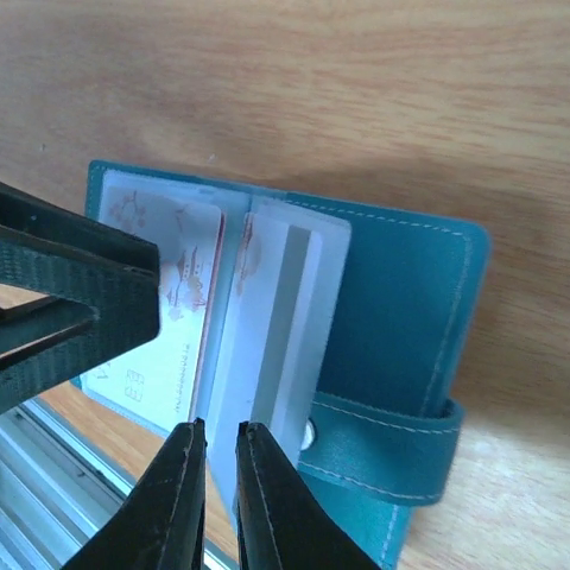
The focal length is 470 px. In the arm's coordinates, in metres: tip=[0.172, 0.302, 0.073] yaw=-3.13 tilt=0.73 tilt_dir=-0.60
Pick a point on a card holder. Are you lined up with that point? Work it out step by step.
Card holder: pixel (385, 420)
Going straight down, the gripper lands at: (281, 413)
Offset right in the picture ~ 0.023 m
Offset up in the picture ~ 0.001 m
Picture right, in the arm's axes = (cos(yaw), sin(yaw)) = (cos(-3.13), sin(-3.13)) = (-1.000, -0.012)
Picture up, in the arm's axes = (-sin(yaw), cos(yaw)) = (0.012, -1.000)
Move = offset right * picture right + offset up * picture up = 0.023 * (-1.000, -0.012) + 0.001 * (0.012, -1.000) = (-0.023, -0.001) m
Goal = tip + move = (0.172, 0.302) + (-0.023, -0.001) = (0.149, 0.301) m
Length of the move = sqrt((-0.023)**2 + (-0.001)**2) = 0.023 m
Lined up (within 0.02 m)? 0.023 >= 0.02, so no
